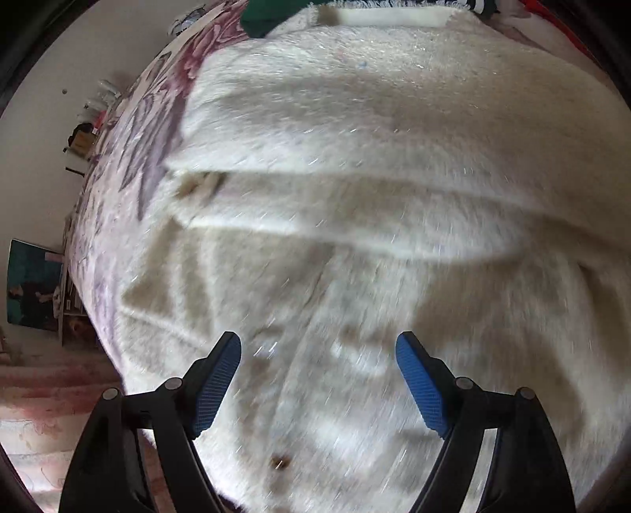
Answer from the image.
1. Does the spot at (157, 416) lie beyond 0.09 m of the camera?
No.
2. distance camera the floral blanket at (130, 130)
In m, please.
I'd say 0.360 m.
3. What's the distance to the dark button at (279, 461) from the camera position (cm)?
About 12.7 cm from the camera.
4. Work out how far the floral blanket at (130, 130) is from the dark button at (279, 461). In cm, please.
Approximately 63.7 cm.
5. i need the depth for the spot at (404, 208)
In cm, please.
12.8 cm.
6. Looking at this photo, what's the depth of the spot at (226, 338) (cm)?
10.0 cm, roughly.
